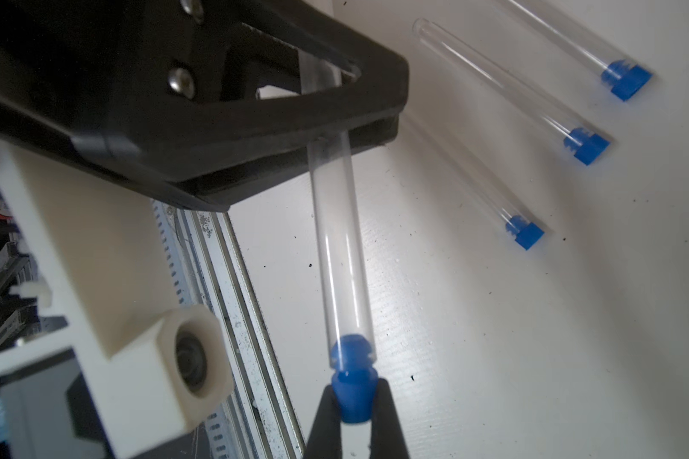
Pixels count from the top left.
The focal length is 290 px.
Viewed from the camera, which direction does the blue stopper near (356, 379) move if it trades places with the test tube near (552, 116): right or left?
Right.
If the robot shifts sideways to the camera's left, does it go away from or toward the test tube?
Away from.
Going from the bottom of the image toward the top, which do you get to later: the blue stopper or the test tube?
The test tube.
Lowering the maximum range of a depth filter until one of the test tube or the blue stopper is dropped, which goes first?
The test tube.
